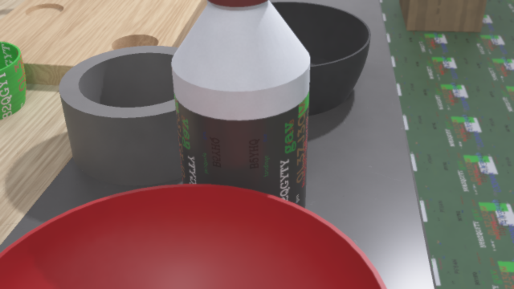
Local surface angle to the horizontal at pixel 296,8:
87°
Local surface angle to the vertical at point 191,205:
10°
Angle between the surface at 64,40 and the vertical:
90°
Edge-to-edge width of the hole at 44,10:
1.4 inches
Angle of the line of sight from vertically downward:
57°
